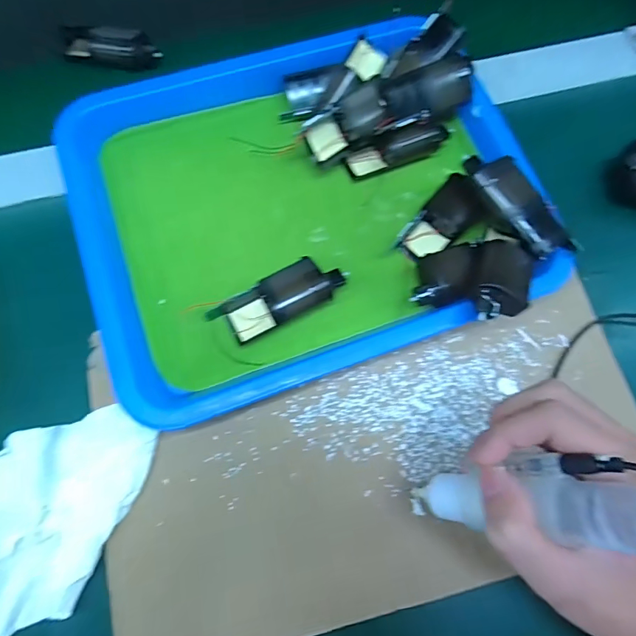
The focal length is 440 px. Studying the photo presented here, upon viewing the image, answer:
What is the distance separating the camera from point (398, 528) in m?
0.288

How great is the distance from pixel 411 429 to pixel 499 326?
103 mm

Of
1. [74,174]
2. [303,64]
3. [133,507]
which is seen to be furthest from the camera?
[303,64]

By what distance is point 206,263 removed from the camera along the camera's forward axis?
33.3cm

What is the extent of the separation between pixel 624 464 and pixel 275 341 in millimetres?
208

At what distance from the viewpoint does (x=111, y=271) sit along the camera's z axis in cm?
30.0

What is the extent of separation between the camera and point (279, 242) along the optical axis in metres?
0.337

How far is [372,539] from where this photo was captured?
11.27 inches

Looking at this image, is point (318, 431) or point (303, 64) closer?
point (318, 431)

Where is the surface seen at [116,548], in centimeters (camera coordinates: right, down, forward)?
(-12.7, 14.5, 27.8)

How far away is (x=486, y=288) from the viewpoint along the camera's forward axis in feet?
0.923

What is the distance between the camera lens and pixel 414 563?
283mm

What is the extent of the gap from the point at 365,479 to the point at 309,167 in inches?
9.39

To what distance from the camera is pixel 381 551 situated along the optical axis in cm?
28.4

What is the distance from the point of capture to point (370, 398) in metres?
0.310

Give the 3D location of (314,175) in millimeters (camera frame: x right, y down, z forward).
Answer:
(-3, -115, 349)

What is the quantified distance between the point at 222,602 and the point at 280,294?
0.648ft

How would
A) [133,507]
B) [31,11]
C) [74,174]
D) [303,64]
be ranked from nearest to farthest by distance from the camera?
[133,507], [74,174], [303,64], [31,11]

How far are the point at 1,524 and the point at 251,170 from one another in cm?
28.9

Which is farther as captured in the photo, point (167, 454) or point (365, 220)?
point (365, 220)

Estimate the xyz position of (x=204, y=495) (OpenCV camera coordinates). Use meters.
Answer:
(-0.074, 0.117, 0.290)

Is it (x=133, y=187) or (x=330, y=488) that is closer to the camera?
(x=330, y=488)

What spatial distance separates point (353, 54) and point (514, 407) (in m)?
0.292
